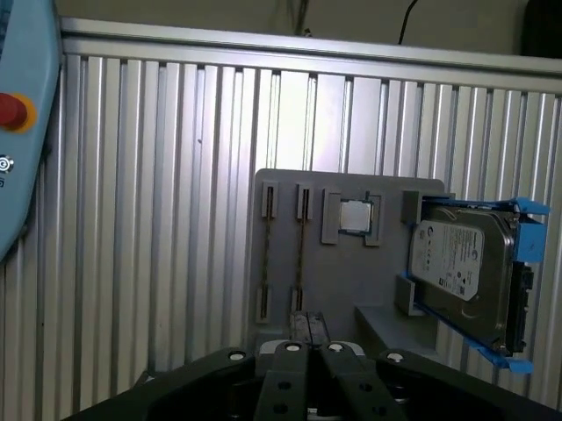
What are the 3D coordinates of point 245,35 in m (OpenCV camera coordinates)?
(-0.038, -0.185, 0.357)

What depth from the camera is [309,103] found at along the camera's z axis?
0.370 m

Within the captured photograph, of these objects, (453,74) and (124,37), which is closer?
(124,37)

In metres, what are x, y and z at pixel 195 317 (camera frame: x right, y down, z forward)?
(-0.094, 0.112, 0.377)

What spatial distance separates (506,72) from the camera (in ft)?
1.240

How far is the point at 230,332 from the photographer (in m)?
0.380

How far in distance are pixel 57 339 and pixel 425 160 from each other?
0.446m

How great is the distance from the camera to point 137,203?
0.367m

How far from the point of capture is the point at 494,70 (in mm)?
377

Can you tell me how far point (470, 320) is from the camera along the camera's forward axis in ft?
0.877

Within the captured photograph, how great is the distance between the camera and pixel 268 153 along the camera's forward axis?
370 millimetres

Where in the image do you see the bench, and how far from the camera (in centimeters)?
[157, 220], 36.9 centimeters

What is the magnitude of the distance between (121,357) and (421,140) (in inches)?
15.92

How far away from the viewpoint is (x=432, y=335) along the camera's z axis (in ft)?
1.279

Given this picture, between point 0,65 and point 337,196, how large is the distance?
343 mm

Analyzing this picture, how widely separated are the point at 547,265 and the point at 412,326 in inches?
6.87

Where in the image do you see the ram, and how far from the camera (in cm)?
[301,254], 36.6 cm

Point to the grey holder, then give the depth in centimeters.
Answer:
[350,281], 37.6 centimeters
